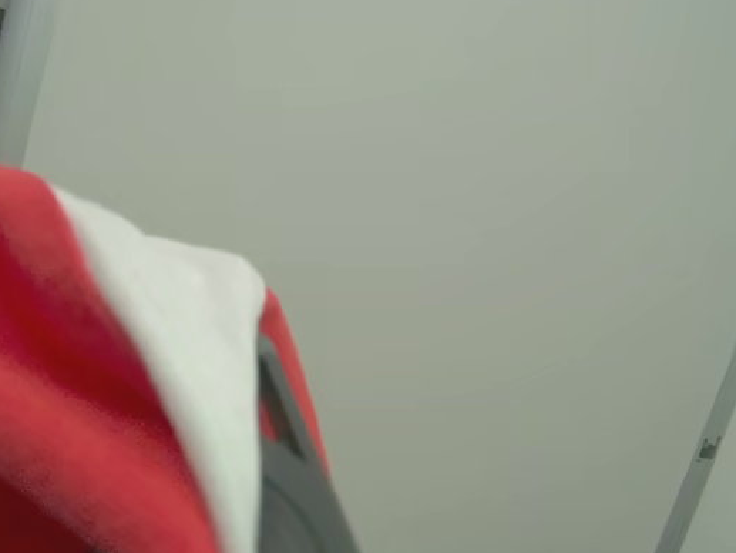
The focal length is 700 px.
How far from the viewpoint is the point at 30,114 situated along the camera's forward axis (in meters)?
0.482

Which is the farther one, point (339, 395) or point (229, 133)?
point (339, 395)

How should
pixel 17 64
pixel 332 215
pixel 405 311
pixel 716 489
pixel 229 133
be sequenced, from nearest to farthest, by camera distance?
pixel 17 64, pixel 229 133, pixel 332 215, pixel 405 311, pixel 716 489

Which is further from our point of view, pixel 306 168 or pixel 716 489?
pixel 716 489

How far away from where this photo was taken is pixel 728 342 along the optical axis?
1.109 metres

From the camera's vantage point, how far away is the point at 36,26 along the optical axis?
0.472 meters

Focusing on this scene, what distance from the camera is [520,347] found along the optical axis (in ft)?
2.780

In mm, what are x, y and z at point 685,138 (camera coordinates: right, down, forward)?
(373, -163, 928)

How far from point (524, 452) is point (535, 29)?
48.9 cm

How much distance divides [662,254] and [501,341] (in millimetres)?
275

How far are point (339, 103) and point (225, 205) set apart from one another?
5.46 inches

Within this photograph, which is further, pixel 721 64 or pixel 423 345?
pixel 721 64

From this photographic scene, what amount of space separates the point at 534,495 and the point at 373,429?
303 millimetres

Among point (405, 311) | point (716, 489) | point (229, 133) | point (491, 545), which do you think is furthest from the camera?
point (716, 489)

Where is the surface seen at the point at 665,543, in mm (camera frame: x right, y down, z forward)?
(453, 416, 1152)

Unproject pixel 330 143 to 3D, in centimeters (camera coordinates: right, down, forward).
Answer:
(-3.6, -11.8, 63.6)

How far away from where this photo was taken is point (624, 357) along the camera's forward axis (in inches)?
38.23

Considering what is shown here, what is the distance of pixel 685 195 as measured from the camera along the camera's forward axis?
0.957m

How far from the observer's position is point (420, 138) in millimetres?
693

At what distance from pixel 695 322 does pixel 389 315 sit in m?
0.530

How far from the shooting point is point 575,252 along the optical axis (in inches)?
33.93

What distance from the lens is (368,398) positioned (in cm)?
73.0

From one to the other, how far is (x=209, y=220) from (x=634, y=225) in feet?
1.823
